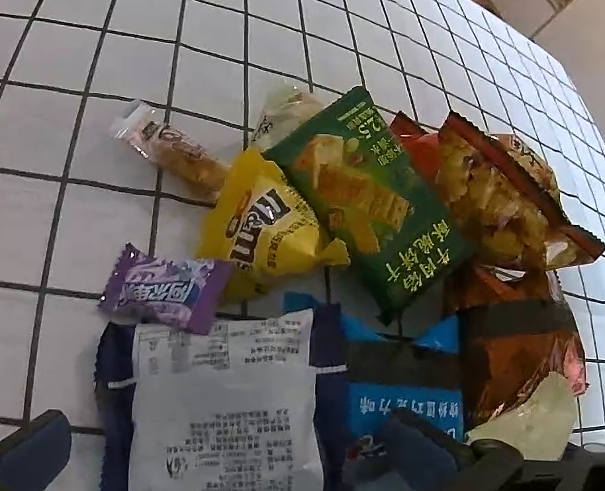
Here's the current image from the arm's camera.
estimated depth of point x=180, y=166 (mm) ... 189
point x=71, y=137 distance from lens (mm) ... 183
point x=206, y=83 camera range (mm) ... 230
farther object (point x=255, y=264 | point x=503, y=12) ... point x=503, y=12
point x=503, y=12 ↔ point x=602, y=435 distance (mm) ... 2767
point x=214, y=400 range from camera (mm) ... 143
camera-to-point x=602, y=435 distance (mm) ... 274
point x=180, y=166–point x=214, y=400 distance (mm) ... 93
